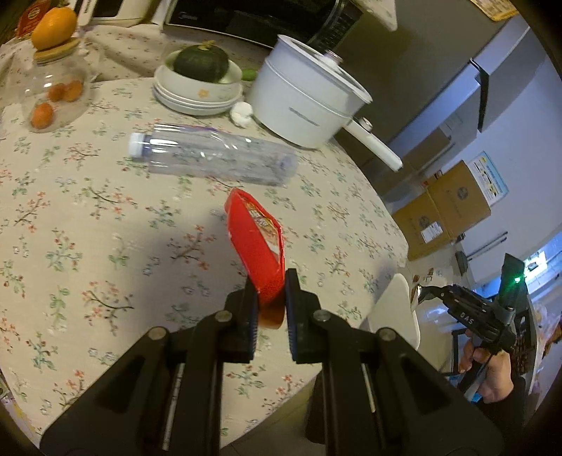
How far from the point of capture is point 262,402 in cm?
16.5

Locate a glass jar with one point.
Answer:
[53,95]

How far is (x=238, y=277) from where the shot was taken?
23.3cm

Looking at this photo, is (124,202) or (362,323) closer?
(124,202)

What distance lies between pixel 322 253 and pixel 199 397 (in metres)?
0.290

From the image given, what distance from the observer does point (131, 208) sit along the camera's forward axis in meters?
0.205

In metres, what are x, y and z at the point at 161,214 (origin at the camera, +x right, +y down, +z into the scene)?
(-0.125, -0.008, 0.222)

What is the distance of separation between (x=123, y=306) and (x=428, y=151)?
1.082m

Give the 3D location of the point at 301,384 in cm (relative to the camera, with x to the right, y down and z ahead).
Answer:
(3.3, 18.6, 19.4)

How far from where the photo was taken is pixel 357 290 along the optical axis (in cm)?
30.8

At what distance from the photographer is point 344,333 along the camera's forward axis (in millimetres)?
64

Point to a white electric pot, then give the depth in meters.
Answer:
(305, 102), 0.333 meters

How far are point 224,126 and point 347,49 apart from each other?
0.631 meters

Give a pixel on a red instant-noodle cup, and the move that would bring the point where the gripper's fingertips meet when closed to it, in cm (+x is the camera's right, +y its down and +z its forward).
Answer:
(258, 246), offset (-0.7, -2.2, -2.3)

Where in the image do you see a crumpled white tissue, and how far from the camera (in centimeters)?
(241,113), 35.1 centimeters

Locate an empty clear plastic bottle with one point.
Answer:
[214, 158]

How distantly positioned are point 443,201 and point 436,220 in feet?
0.378

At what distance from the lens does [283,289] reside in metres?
0.098

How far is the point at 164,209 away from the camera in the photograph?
8.90 inches

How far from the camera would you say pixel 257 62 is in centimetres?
46.0

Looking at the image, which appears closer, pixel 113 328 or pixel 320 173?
pixel 113 328

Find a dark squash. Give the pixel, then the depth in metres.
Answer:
(202,62), 0.263 metres

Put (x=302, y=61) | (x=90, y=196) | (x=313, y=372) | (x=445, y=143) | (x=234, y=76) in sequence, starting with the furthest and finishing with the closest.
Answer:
(x=445, y=143), (x=234, y=76), (x=302, y=61), (x=313, y=372), (x=90, y=196)
